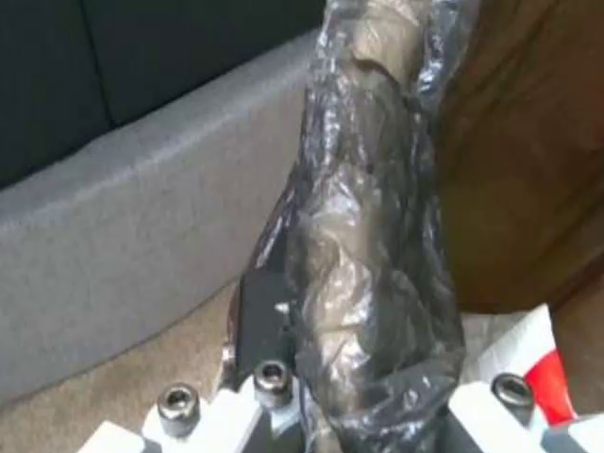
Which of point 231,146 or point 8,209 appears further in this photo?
point 231,146

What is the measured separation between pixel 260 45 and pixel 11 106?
0.23 metres

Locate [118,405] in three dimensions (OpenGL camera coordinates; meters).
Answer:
(-0.178, -0.131, -0.432)

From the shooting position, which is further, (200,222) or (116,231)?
(200,222)

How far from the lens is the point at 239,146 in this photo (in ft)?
1.49

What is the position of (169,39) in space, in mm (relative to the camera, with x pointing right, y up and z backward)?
(-108, 114, -381)

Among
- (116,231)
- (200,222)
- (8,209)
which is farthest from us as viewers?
(200,222)

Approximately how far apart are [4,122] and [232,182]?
0.686 feet

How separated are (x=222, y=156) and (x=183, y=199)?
0.157ft

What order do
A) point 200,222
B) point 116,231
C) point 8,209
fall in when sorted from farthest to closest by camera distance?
1. point 200,222
2. point 116,231
3. point 8,209

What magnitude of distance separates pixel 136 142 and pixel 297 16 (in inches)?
7.47

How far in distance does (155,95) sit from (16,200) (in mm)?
129

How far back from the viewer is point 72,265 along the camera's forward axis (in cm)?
37.9

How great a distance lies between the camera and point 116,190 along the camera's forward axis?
37.3 centimetres

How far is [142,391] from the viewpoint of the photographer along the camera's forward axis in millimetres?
443

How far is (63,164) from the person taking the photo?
1.170 ft

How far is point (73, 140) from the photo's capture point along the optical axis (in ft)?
1.17

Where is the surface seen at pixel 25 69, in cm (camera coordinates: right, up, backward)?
(-18.9, 8.1, -30.7)

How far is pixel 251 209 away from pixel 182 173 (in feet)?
0.35

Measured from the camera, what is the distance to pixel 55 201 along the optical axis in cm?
34.7

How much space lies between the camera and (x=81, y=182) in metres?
0.36

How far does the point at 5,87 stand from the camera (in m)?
0.30

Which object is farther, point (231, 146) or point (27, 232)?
point (231, 146)
